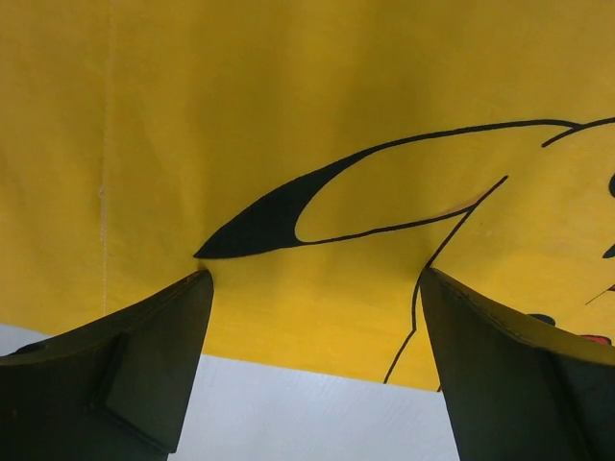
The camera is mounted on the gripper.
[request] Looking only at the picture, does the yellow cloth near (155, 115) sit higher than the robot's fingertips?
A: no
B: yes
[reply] B: yes
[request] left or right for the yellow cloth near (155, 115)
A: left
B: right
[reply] A: left
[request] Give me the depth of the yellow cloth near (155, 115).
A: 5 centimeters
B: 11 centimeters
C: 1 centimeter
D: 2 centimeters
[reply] B: 11 centimeters
